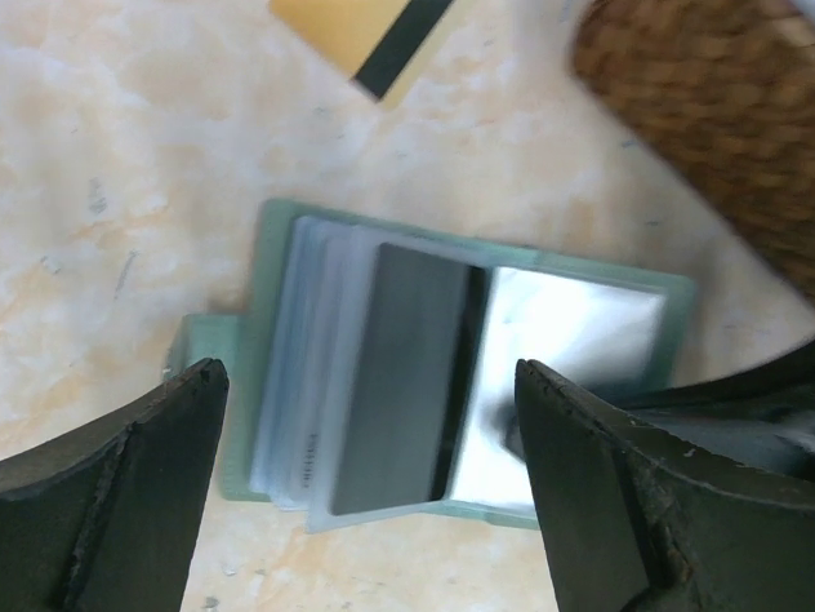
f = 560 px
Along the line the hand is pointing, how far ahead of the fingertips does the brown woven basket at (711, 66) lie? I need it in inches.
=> 3.2
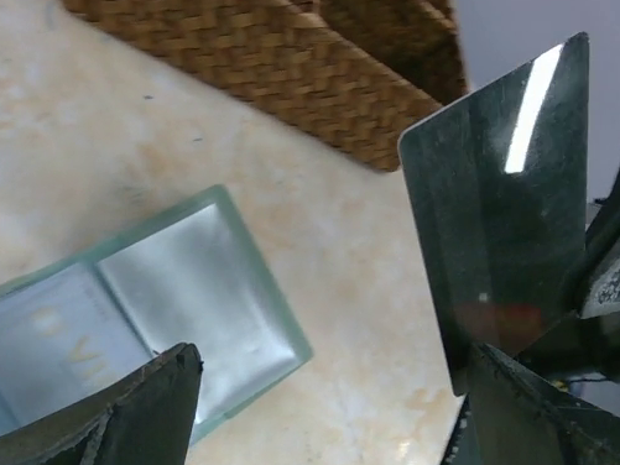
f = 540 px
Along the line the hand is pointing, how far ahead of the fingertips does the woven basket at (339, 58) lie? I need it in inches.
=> 8.7
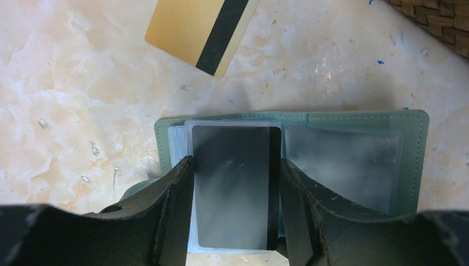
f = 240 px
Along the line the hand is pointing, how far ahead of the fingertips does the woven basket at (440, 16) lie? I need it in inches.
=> 1.6
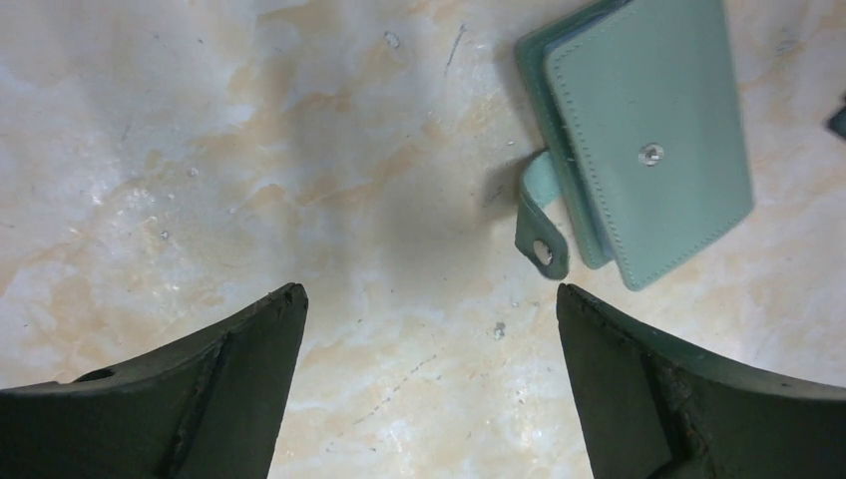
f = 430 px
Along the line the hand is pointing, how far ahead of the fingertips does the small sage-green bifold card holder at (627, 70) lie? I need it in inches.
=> 2.2
